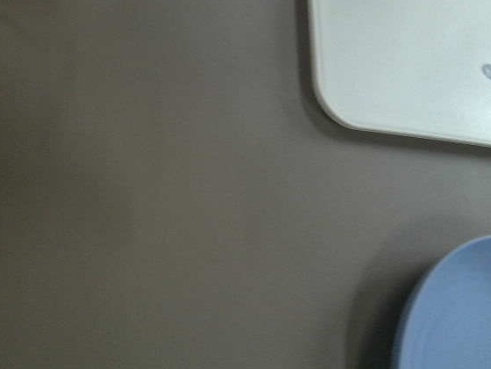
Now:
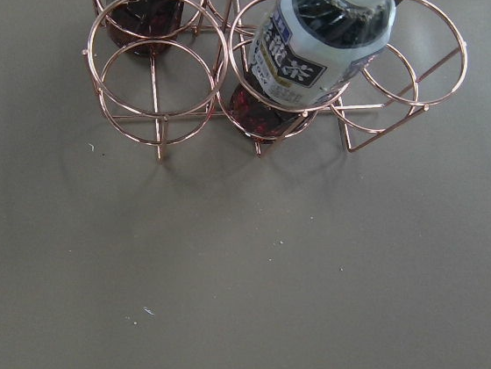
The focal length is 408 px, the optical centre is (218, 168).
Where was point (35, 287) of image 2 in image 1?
out of view
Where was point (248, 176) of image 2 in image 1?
out of view
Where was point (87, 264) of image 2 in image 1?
out of view
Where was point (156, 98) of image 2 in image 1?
out of view
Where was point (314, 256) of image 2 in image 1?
out of view
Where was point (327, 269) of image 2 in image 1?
out of view
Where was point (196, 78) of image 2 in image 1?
out of view
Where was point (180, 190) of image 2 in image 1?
out of view
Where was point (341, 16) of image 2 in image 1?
out of view
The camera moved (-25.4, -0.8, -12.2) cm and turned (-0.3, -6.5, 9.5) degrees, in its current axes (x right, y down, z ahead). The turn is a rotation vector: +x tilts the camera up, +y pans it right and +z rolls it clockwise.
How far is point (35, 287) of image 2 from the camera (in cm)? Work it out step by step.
Same point in image 1: out of view, so can't triangulate
Depth by eye ≈ 31.8 cm
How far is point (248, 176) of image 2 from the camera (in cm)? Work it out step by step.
Same point in image 1: out of view, so can't triangulate
Depth by eye ≈ 36.8 cm
